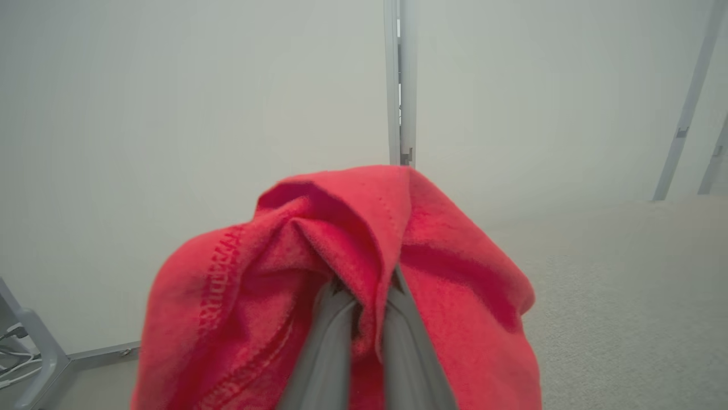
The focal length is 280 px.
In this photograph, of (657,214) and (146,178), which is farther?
(146,178)

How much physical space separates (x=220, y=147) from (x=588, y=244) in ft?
2.382

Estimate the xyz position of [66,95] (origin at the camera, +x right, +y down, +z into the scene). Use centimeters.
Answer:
(-57.0, -21.0, 51.8)

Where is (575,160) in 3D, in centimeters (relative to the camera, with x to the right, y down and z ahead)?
(69.9, -14.5, 90.3)

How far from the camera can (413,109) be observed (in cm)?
71.6

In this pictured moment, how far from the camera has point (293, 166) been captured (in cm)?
68.3

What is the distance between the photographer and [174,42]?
538mm

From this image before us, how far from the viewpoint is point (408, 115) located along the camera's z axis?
719mm

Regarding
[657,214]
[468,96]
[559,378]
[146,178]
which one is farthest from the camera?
[468,96]

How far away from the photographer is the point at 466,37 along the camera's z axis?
0.680 meters

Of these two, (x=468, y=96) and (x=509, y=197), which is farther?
(x=509, y=197)

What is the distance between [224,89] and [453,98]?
54.8 cm

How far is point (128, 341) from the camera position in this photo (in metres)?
0.731

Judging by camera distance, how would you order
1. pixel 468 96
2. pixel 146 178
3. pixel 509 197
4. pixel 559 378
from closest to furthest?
1. pixel 559 378
2. pixel 146 178
3. pixel 468 96
4. pixel 509 197

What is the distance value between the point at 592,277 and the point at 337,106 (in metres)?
0.573

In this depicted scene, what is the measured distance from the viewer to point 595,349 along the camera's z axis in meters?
0.270

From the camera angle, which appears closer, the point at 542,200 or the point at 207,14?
the point at 207,14

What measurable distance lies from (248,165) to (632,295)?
70.5 cm

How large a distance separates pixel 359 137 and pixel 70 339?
900 millimetres

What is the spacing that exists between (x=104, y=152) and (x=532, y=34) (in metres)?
1.046

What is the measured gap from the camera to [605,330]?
0.947ft

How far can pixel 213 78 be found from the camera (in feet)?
1.891

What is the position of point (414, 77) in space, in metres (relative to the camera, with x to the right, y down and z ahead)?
(0.129, -0.313, 0.688)
